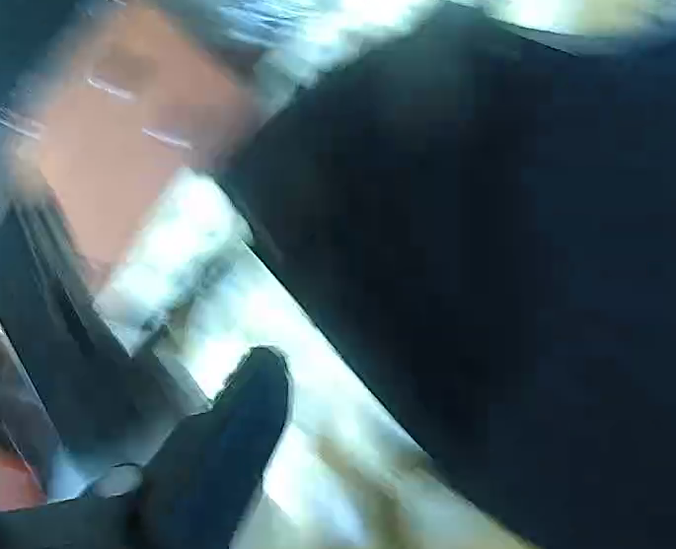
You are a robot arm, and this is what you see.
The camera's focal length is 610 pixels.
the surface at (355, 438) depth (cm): 35
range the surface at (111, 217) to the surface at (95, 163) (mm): 133
